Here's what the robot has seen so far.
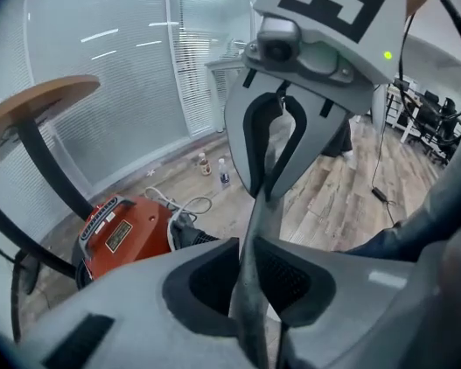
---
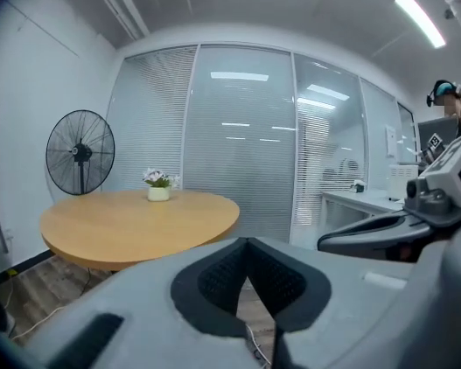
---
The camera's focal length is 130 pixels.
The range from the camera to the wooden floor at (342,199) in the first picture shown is 67.2 cm.
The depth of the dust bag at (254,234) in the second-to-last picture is 11.4 cm.
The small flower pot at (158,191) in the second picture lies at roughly 71.0 cm from the camera.
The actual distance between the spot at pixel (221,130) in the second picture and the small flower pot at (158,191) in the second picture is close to 77.3 cm.
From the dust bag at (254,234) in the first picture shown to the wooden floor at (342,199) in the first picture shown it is 88.7 cm.
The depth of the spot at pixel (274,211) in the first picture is 13.7 cm.
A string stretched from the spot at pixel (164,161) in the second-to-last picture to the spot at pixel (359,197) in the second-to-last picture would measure 159.4 cm.
